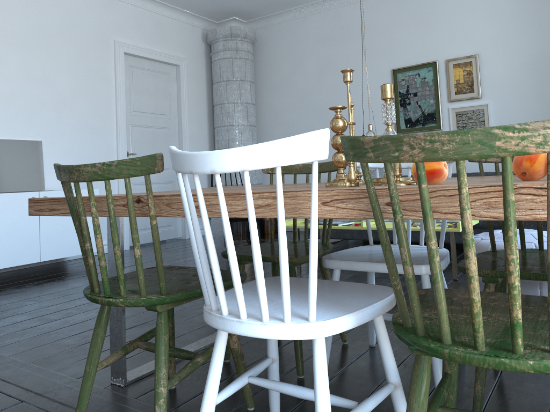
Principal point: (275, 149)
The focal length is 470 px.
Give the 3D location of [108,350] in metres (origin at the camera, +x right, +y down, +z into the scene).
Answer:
(-0.76, 0.92, 2.16)

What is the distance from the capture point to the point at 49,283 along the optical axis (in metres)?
3.75

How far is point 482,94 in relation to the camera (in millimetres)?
5273

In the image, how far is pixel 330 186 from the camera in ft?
4.64

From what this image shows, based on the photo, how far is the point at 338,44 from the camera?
6299 millimetres

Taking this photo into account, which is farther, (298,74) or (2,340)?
(298,74)

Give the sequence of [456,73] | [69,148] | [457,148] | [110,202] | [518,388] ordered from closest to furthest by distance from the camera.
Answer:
[457,148]
[110,202]
[518,388]
[69,148]
[456,73]

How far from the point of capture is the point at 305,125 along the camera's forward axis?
6552 mm

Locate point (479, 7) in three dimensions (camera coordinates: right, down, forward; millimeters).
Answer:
(2295, -1602, 5312)

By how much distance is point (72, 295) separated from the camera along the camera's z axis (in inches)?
130

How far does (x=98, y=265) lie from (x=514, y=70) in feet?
15.5

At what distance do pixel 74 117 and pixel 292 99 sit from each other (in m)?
2.90

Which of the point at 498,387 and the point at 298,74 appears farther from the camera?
the point at 298,74

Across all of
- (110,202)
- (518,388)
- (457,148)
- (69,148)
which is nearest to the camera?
(457,148)

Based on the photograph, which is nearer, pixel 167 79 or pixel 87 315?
pixel 87 315

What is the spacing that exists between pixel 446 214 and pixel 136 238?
0.80 metres

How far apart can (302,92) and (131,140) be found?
2.38m

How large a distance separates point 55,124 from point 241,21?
3177 millimetres

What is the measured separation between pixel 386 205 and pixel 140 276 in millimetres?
717

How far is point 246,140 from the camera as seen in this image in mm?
6565

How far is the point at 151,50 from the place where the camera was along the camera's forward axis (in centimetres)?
604

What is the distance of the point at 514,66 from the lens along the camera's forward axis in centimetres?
509

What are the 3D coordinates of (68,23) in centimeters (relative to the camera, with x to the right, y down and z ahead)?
(-224, -137, 513)
